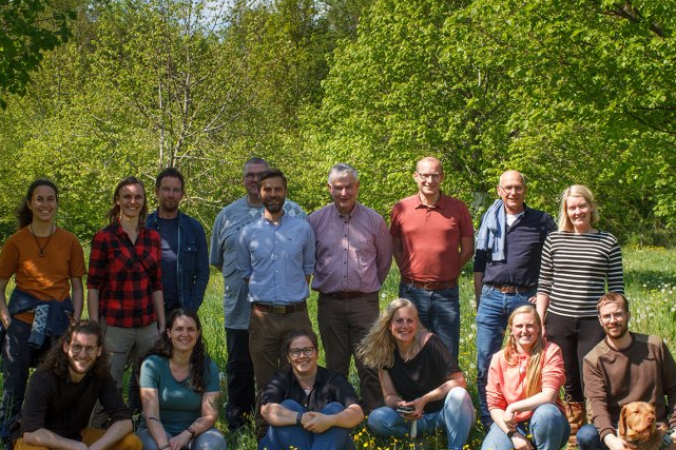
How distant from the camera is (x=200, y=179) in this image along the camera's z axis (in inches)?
700

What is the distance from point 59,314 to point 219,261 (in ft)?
4.94

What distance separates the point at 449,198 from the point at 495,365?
1.65 m

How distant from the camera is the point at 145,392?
537cm

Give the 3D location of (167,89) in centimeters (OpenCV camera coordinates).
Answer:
(-379, -302, 1687)

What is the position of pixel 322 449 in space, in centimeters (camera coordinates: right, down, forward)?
(-11, 153, 507)

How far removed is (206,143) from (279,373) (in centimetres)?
1242

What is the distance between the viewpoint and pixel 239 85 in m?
17.4

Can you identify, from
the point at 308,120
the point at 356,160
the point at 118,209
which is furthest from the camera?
the point at 308,120

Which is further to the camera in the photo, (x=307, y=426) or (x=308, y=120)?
(x=308, y=120)

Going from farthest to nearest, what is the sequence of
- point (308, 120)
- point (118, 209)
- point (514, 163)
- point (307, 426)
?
point (308, 120) > point (514, 163) > point (118, 209) > point (307, 426)

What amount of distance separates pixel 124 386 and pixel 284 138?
1631 centimetres

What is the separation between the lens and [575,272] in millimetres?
5680

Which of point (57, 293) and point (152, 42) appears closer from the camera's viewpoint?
point (57, 293)

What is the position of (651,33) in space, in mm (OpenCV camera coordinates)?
(2719, -1666, 6462)

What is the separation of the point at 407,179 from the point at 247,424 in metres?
12.3

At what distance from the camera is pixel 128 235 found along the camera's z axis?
594 cm

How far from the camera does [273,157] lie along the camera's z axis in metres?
20.5

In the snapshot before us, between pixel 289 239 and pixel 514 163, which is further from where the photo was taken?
pixel 514 163

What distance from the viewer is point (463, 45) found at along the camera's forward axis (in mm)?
10671

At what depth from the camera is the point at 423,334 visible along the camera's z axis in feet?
18.9

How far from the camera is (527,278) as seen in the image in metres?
6.19

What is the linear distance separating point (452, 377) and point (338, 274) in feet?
4.25
